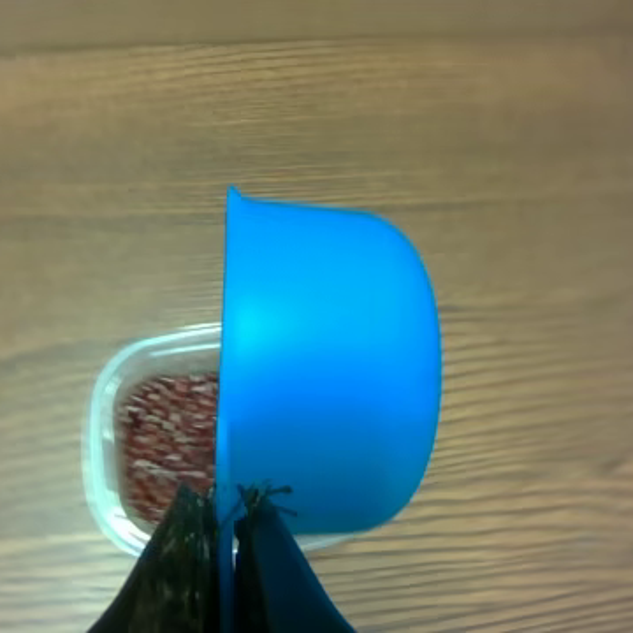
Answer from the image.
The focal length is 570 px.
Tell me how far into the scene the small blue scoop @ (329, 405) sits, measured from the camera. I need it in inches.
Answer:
4 inches.
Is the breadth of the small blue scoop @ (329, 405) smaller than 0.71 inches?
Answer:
No.
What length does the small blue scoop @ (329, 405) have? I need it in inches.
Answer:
3 inches.
